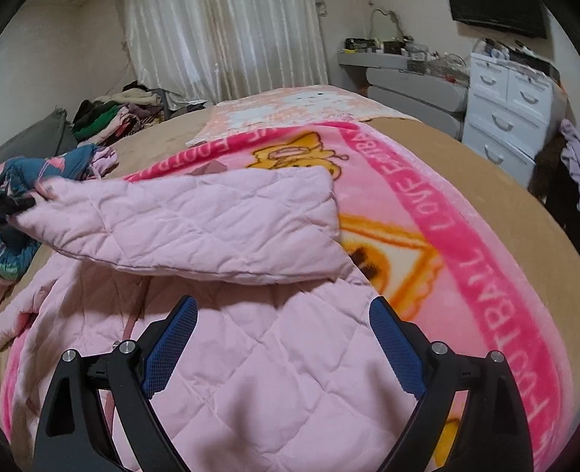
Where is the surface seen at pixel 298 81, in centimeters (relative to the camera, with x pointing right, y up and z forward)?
(10.6, 174.5, 223.4)

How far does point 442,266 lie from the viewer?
0.225 meters

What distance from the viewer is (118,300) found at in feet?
0.759

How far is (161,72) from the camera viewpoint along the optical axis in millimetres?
1785

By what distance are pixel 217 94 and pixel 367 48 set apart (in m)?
1.757

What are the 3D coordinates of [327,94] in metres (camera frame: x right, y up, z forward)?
(0.196, 0.713, 1.014)

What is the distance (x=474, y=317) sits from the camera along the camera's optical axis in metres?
0.172

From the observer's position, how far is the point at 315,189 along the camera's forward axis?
280mm

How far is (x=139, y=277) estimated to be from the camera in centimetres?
25.9

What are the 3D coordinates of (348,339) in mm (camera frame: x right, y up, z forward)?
(47, -82, 168)

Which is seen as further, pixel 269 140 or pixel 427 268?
pixel 269 140

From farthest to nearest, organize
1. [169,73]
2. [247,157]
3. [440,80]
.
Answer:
[169,73]
[440,80]
[247,157]

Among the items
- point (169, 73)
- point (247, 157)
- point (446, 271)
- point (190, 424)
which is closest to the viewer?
point (190, 424)

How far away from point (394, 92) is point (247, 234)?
6.183ft

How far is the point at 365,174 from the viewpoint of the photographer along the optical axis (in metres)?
0.388

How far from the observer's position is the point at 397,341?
0.078 meters

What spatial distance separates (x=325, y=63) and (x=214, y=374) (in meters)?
2.863

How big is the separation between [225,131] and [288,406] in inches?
32.20

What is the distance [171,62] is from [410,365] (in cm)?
288.2

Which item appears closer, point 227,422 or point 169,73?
point 227,422

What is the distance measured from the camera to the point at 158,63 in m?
1.700

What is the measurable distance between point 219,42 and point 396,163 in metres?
2.470
